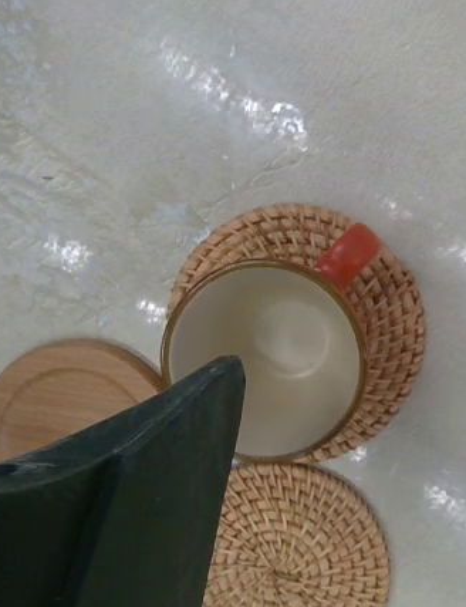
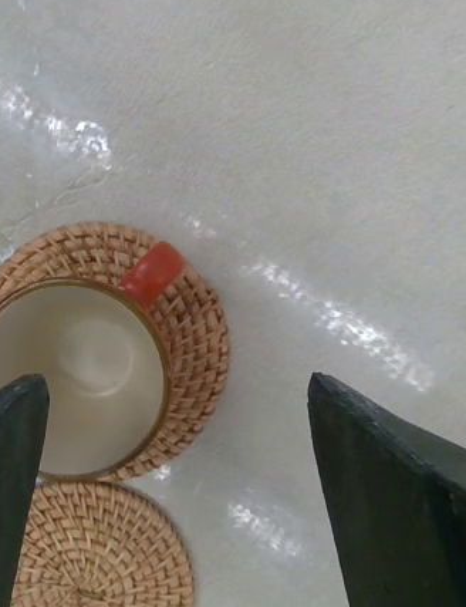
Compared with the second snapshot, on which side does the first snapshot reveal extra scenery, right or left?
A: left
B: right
A

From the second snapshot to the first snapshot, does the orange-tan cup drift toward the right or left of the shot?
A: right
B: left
A

